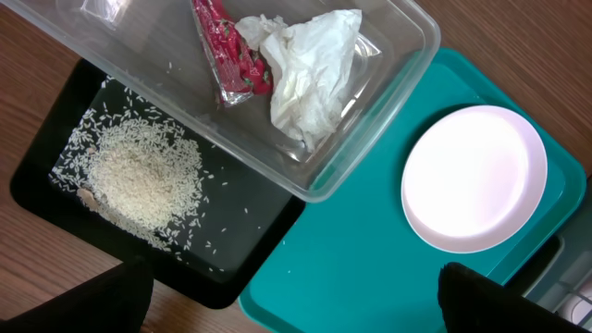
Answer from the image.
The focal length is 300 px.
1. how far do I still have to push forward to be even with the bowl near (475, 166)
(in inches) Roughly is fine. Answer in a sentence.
For the fingertips to be even with the bowl near (475, 166), the arm must advance 11 in.
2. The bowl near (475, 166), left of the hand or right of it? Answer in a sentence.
For alignment with the bowl near (475, 166), the direction of travel is right.
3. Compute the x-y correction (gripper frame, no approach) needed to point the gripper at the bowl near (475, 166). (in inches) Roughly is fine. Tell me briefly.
The gripper should go 9 in right and 4 in down.
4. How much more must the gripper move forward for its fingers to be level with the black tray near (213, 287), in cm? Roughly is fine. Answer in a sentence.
In the pointing direction, the distance still to close between the jaws and the black tray near (213, 287) is 21 cm.
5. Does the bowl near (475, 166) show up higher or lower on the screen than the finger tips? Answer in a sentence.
In the camera image, the bowl near (475, 166) appears higher than the finger tips.
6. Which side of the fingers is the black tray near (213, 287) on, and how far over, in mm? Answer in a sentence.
To line the gripper up with the black tray near (213, 287), it needs to move 109 mm left.
